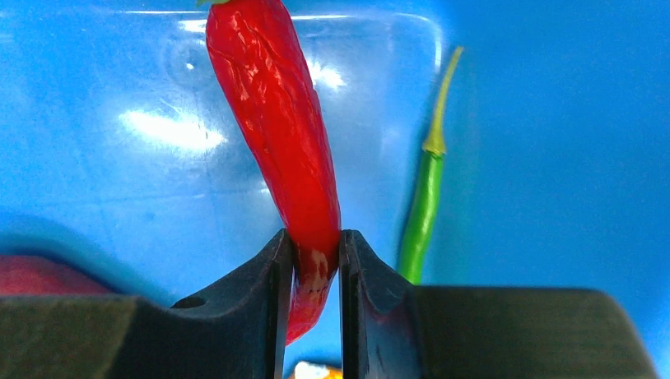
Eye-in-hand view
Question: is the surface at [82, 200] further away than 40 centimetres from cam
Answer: no

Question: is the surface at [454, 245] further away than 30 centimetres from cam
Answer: no

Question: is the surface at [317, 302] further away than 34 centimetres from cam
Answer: no

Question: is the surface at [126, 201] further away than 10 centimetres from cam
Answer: yes

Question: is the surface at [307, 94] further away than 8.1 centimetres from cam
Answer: yes

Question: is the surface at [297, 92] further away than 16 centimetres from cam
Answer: no

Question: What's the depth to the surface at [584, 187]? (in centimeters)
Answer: That's 11.7 centimetres.

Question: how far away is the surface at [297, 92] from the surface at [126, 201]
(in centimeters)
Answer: My estimate is 12.6 centimetres.

